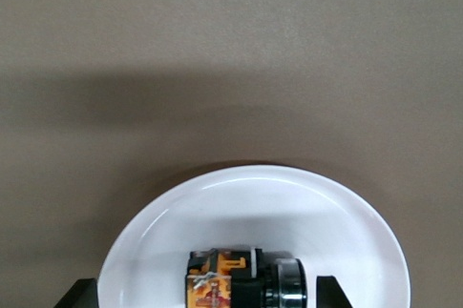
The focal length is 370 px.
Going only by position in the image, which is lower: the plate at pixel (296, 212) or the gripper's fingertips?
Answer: In the image, the gripper's fingertips appear lower than the plate at pixel (296, 212).
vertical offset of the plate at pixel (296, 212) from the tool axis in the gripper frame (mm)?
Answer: That's 17 millimetres up, gripper frame.
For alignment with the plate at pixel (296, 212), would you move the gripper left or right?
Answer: The answer is right.
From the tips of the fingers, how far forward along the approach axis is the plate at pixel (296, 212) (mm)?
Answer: 53 millimetres along the approach axis.
